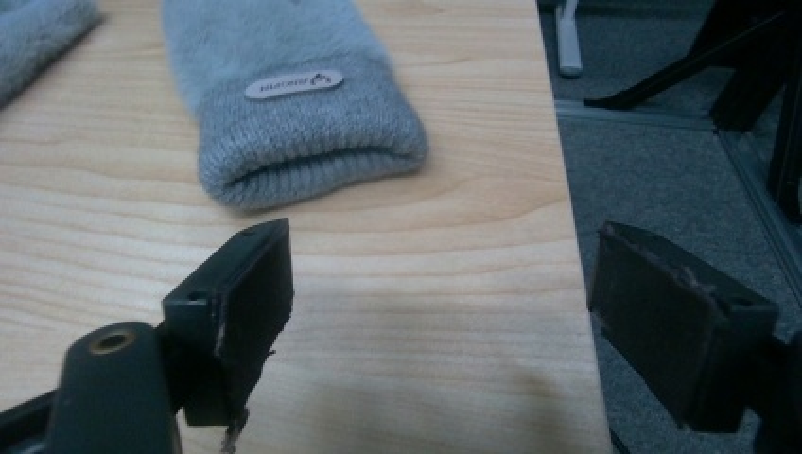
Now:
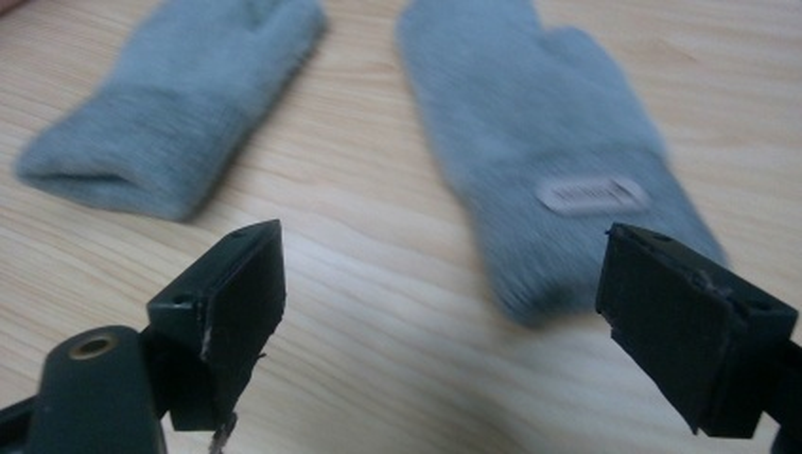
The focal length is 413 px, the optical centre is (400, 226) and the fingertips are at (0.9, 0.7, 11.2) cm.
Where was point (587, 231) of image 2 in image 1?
[277, 106]
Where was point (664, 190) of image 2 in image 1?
[368, 76]
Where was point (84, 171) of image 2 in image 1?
out of view
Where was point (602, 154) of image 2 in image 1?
[319, 60]
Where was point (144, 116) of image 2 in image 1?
out of view
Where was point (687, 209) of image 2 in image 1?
[389, 89]
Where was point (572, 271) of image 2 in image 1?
[257, 137]
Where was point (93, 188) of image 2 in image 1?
out of view
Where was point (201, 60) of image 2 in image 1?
out of view
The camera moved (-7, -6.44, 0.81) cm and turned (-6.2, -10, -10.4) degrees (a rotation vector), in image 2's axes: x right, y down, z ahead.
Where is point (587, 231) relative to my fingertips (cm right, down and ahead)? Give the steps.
Same point in image 1: (277, 106)
Lens distortion: small
Corrected for the turn = (277, 106) rotated by (6.2, 10, 10.4) degrees = (376, 46)
Shift in x = 376 − 587 = -211 px
Pixels from centre = 376 − 400 = -24 px
Depth = (focal length × move right − pixels from centre × move ahead) ÷ shift = (413 × (-7) − (-24) × 0.81) ÷ (-211) = (-2891 − (-19.44)) ÷ (-211) = -2871.56 ÷ (-211) = 13.6 cm
Right of the camera = (x − centre x) × depth ÷ focal length = (587 − 400) × 13.6 ÷ 413 = 6.2 cm
Down from the camera = (y − centre y) × depth ÷ focal length = (231 − 226) × 13.6 ÷ 413 = 0.2 cm
Offset = (right, down, depth) − fingertips = (6.2, 0.2, 13.6) − (0.9, 0.7, 11.2) = (5.3, -0.5, 2.4) cm
Between the fingers? no
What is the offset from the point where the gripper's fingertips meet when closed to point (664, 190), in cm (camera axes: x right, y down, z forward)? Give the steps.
Same point in image 1: (368, 76)
Lens distortion: small
Corrected for the turn = (368, 76) rotated by (6.2, 10, 10.4) degrees = (474, 25)
Shift in x = 474 − 664 = -190 px
Pixels from centre = 474 − 400 = 74 px
Depth = (focal length × move right − pixels from centre × move ahead) ÷ shift = (413 × (-7) − 74 × 0.81) ÷ (-190) = (-2891 − 59.94) ÷ (-190) = -2950.94 ÷ (-190) = 15.5 cm
Right of the camera = (x − centre x) × depth ÷ focal length = (664 − 400) × 15.5 ÷ 413 = 9.9 cm
Down from the camera = (y − centre y) × depth ÷ focal length = (190 − 226) × 15.5 ÷ 413 = -1.4 cm
Offset = (right, down, depth) − fingertips = (9.9, -1.4, 15.5) − (0.9, 0.7, 11.2) = (9.0, -2.1, 4.3) cm
Between the fingers? no
